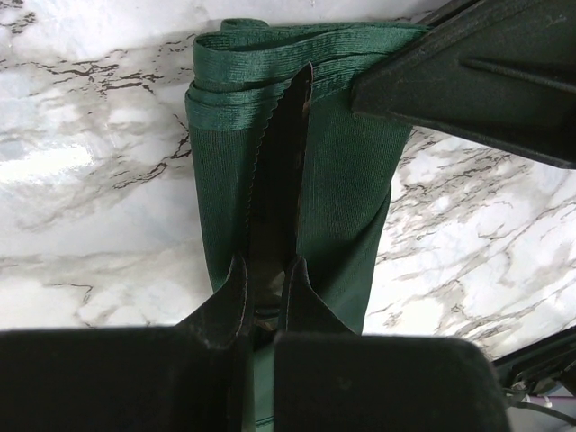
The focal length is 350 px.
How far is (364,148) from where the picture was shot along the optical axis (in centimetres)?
14.6

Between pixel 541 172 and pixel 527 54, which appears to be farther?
pixel 541 172

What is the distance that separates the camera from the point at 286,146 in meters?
0.125

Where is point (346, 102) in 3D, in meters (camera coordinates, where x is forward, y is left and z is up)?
(0.131, -0.021, 0.044)

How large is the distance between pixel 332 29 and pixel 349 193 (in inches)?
2.57

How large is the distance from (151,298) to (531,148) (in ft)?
0.552

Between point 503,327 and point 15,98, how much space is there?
0.381 m

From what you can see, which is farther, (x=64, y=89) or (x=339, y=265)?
(x=339, y=265)

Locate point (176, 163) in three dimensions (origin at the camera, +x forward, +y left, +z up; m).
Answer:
(0.135, 0.044, 0.022)

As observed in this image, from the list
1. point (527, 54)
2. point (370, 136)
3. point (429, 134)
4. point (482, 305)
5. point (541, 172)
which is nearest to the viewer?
point (527, 54)

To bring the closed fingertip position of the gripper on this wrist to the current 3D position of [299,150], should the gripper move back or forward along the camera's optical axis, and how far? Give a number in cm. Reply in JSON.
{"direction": "back", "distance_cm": 2.4}

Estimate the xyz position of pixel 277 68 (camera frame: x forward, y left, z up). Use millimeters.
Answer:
(113, 4, 49)

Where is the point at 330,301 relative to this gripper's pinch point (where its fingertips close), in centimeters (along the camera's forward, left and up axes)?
(3.6, -2.8, -2.4)

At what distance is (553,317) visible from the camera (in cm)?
35.3

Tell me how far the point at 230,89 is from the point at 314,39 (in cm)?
3.2

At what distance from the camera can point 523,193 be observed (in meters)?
0.220

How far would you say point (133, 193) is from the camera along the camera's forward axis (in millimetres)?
136

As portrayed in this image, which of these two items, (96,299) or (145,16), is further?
(96,299)

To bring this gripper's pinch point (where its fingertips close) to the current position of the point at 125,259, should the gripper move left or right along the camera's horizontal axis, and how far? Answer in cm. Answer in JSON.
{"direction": "left", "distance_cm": 6.5}

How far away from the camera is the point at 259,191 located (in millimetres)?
133

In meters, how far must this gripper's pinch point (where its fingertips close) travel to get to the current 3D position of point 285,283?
0.038

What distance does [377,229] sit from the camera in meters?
0.179

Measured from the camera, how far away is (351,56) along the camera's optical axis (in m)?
0.120

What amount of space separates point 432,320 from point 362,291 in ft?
0.346

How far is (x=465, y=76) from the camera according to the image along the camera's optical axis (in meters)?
0.113

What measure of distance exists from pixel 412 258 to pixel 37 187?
0.638 ft

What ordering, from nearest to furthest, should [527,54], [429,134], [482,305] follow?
[527,54], [429,134], [482,305]
